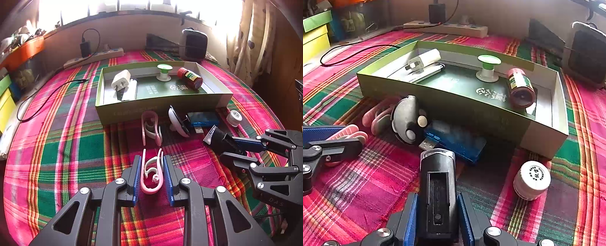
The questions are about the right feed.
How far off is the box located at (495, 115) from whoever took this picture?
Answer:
It's about 157 mm away.
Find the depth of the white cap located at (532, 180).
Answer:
I'd say 120 mm.
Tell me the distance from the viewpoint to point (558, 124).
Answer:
Looks like 172 mm.
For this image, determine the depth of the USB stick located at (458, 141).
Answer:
I'd say 151 mm.
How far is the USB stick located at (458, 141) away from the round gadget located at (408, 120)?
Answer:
Just about 47 mm.
